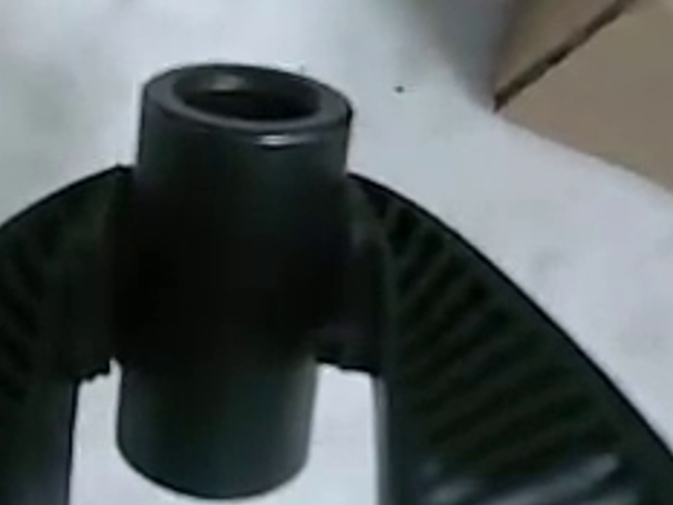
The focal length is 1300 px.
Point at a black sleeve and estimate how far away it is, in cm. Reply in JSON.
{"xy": [235, 278], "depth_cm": 12.0}
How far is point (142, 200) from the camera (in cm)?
12.3
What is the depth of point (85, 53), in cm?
18.7
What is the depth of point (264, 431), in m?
0.12
